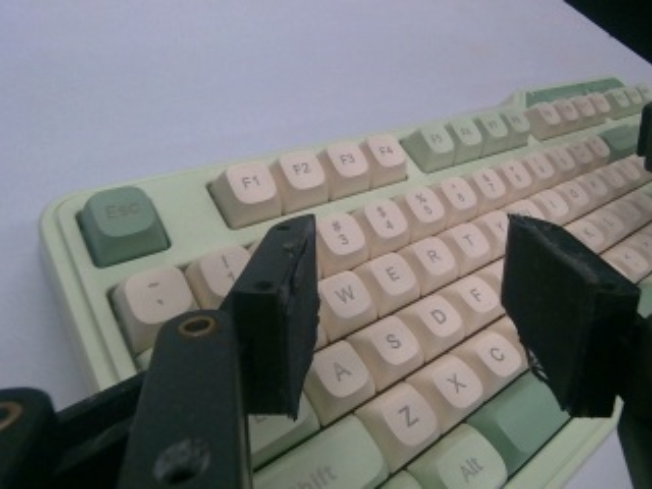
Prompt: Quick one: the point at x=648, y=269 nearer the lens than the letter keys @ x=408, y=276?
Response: No.

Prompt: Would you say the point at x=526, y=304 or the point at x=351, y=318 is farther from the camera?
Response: The point at x=351, y=318.

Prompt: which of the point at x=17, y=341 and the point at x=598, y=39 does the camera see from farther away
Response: The point at x=598, y=39.

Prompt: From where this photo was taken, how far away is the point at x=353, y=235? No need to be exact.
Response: 143 millimetres.

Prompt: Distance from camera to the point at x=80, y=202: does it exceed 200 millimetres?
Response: No.

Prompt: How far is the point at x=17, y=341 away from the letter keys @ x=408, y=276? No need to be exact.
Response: 117 millimetres.

